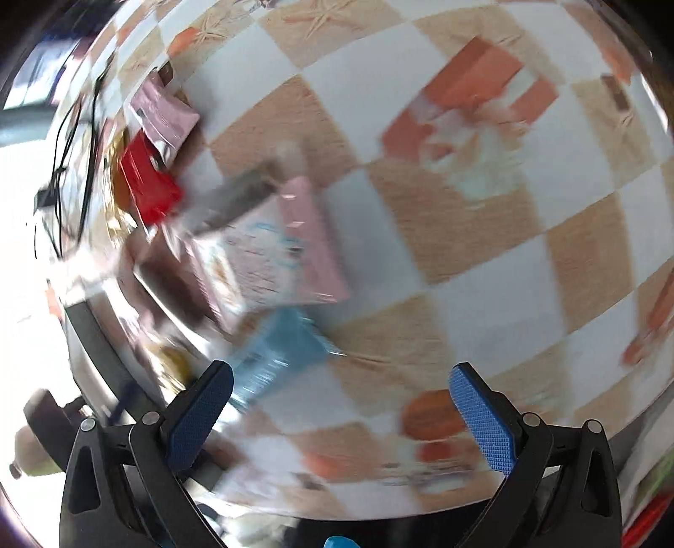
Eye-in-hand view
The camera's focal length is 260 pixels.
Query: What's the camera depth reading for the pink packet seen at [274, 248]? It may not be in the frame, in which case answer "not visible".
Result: 5.4 inches.
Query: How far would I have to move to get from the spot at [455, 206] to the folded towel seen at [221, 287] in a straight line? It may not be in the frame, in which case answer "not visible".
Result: not visible
